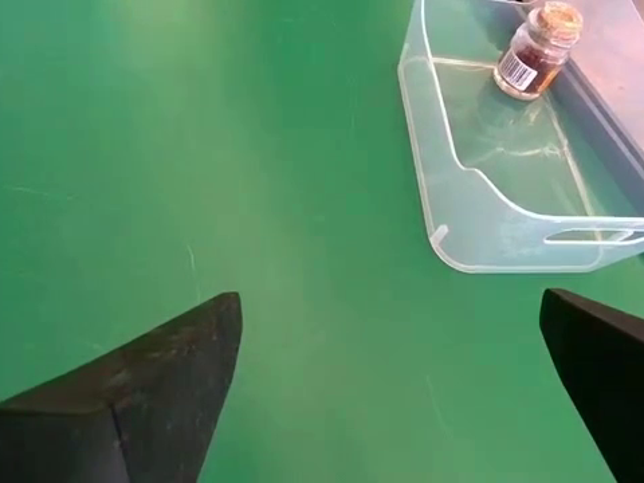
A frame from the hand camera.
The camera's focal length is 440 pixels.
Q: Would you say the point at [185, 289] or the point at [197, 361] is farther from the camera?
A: the point at [185, 289]
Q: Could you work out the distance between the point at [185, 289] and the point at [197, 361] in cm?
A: approx. 14.4 centimeters
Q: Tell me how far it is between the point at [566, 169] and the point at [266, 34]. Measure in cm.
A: approx. 23.4 centimeters
